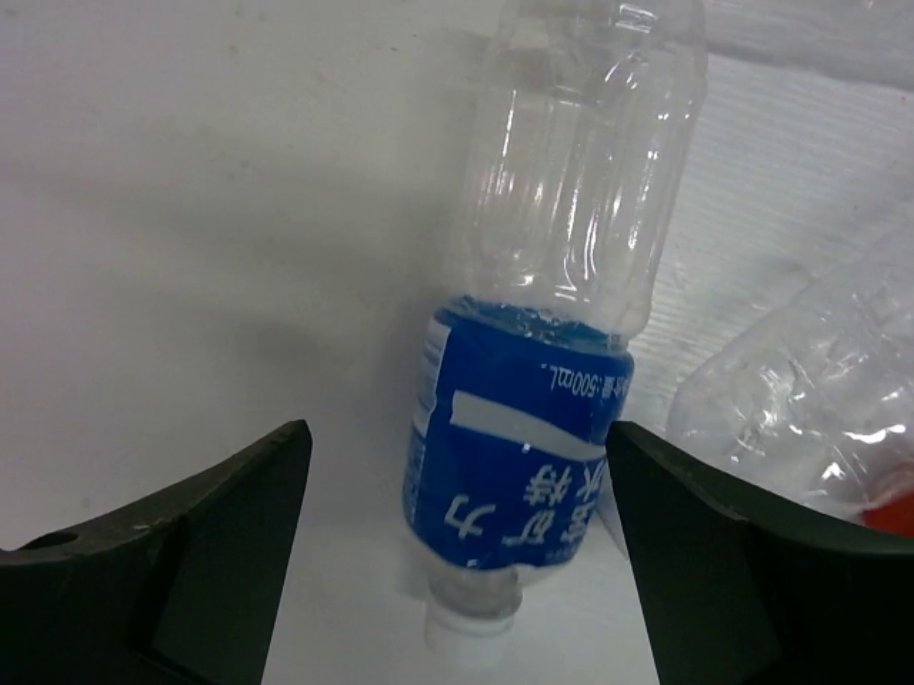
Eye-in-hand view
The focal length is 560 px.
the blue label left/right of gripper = right
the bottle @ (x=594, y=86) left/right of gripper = right
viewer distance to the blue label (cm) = 15.3
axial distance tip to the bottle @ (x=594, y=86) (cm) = 12.9
